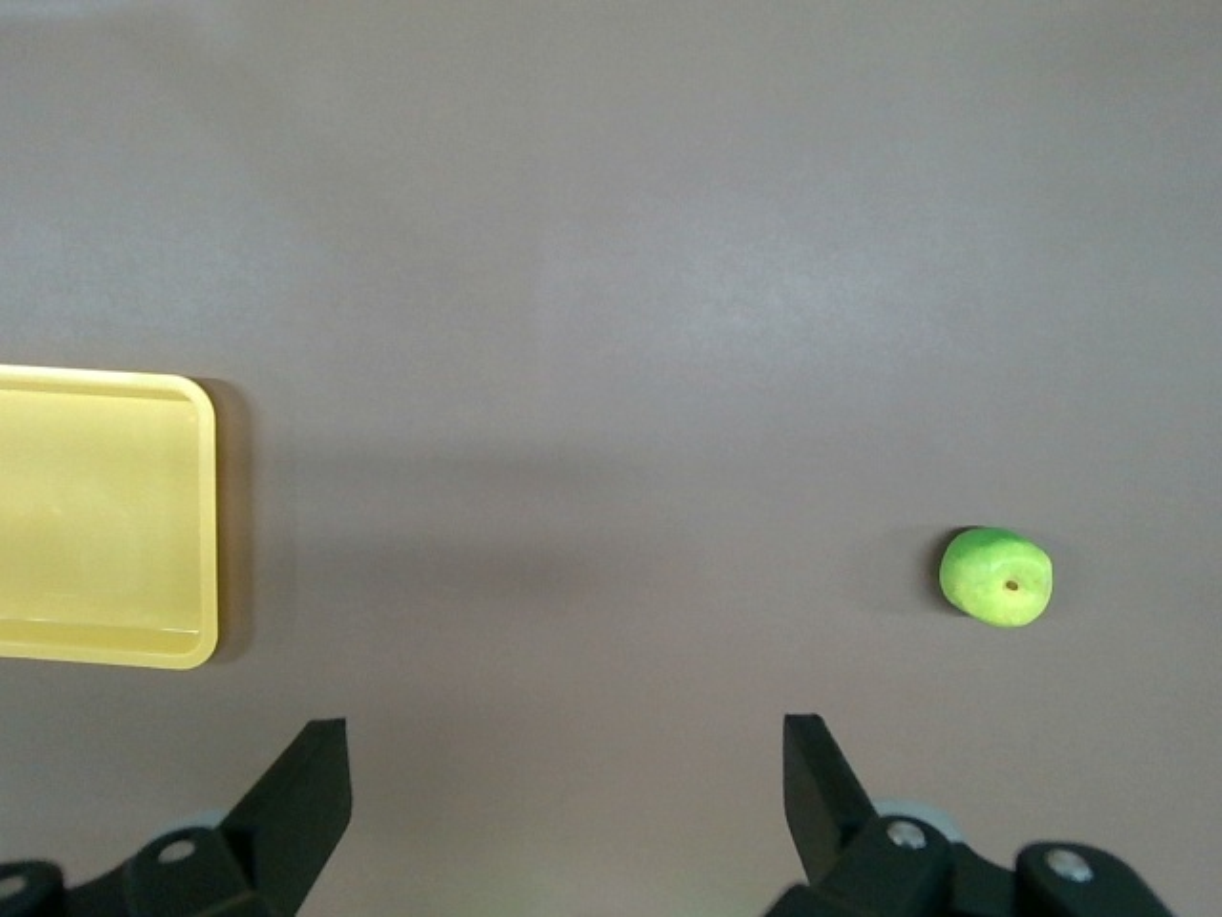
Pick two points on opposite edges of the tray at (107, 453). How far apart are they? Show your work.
Physical span ≈ 25.8 cm
Edges: (108, 373), (108, 661)
Span in the image = 661 - 373 = 288 px
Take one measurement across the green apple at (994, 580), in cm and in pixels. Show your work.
Physical span ≈ 7.4 cm
Edges: (976, 617), (1017, 535)
Span in the image = √((1017 - 976)² + (617 - 535)²) = 92 px
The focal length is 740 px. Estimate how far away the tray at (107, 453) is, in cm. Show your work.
Depth = focal length × physical span / span in the image = 740 × 25.8 / 288 = 66.3 cm
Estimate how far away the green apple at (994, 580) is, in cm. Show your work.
Depth = focal length × physical span / span in the image = 740 × 7.4 / 92 = 59.5 cm
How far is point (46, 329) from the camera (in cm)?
65.0
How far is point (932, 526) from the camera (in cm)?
63.8
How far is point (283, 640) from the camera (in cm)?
67.8
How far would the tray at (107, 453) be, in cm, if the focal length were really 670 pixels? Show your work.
Depth = focal length × physical span / span in the image = 670 × 25.8 / 288 = 60.0 cm
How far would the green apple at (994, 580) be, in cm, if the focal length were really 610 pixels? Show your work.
Depth = focal length × physical span / span in the image = 610 × 7.4 / 92 = 49.1 cm
